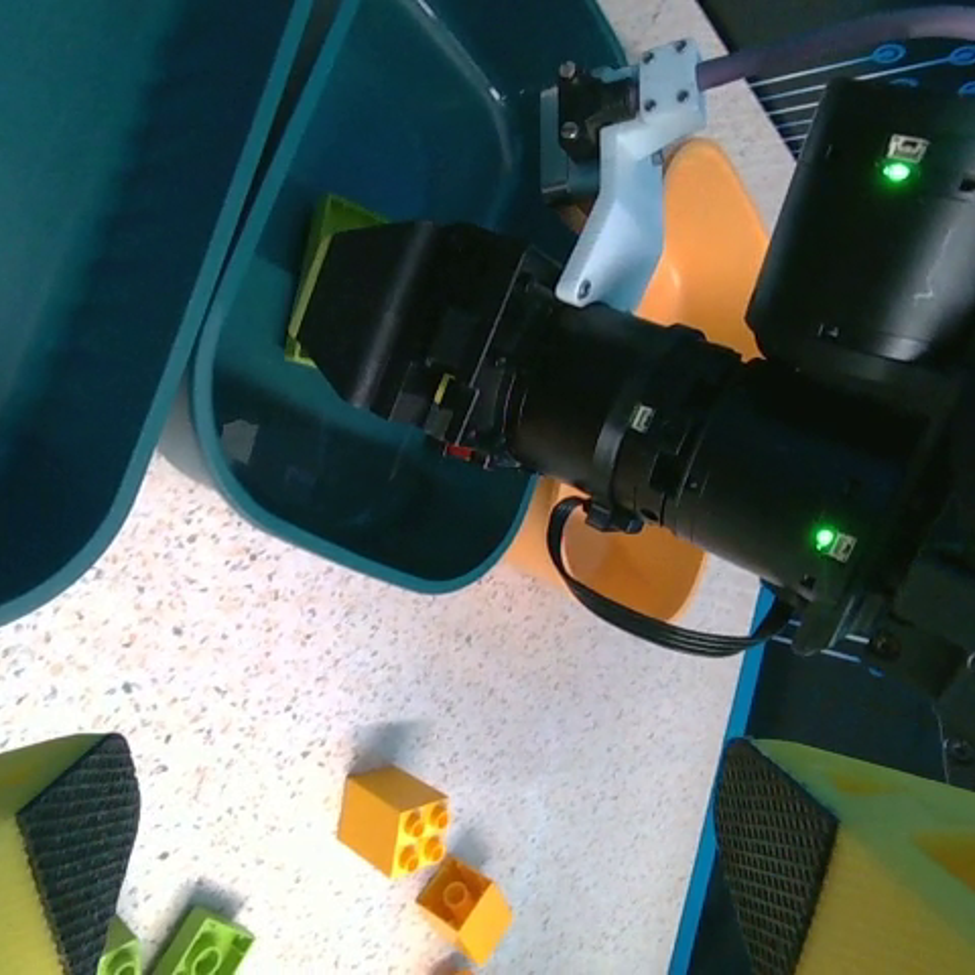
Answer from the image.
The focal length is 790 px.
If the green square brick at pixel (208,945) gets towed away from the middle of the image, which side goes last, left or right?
right

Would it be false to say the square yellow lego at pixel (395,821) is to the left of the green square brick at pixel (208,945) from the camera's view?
yes

